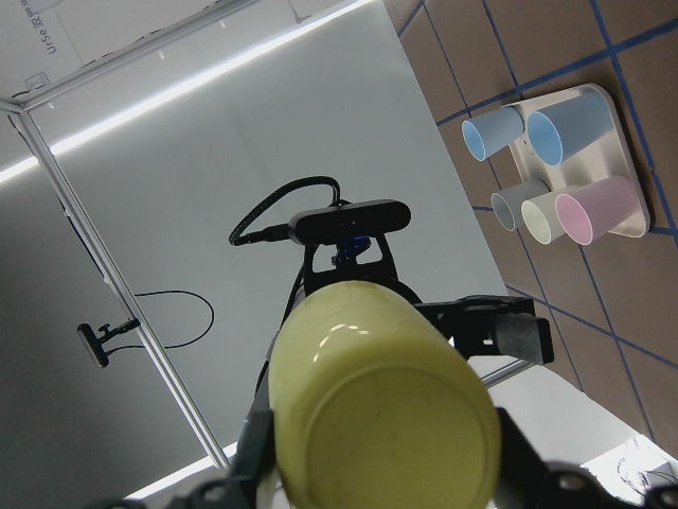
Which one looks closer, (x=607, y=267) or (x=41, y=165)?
(x=607, y=267)

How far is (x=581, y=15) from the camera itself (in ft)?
1.941

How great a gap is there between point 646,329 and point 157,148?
7.044ft

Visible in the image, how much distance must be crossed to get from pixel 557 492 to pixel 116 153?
8.295 feet

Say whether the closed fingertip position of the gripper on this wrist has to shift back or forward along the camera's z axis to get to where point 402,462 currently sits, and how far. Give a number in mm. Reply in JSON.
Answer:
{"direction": "back", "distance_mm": 41}

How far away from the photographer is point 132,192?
92.77 inches

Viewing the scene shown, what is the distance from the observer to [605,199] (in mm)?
632

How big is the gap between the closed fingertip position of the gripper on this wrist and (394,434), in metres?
0.043

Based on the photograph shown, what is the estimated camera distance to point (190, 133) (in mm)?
2331

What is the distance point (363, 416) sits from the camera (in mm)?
119

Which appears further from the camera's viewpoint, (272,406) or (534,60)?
(534,60)

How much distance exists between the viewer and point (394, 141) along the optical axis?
243.6cm

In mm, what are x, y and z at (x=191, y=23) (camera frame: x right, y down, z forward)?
(-364, -560, 1194)

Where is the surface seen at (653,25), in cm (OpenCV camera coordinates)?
(31.9, -23.4, 50.0)

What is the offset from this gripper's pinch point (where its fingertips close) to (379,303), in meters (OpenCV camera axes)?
(0.001, -0.042, 0.001)

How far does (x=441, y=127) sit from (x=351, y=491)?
4.032 feet

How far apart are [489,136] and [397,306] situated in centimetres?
74.2

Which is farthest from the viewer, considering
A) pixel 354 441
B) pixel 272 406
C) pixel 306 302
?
pixel 306 302

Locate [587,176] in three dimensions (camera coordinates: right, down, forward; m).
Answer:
(0.368, -0.117, 0.737)

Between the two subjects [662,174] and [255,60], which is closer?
[662,174]

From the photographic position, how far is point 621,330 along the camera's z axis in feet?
2.831

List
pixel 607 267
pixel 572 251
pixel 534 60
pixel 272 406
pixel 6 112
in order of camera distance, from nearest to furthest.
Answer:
pixel 272 406
pixel 534 60
pixel 607 267
pixel 572 251
pixel 6 112

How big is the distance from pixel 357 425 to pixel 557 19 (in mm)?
682

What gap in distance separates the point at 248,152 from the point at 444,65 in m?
1.485

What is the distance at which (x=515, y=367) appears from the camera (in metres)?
1.492

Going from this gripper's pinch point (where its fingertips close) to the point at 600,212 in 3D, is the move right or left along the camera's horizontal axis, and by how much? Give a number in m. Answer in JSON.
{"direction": "right", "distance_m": 0.319}

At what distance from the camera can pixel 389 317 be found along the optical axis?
0.473 feet
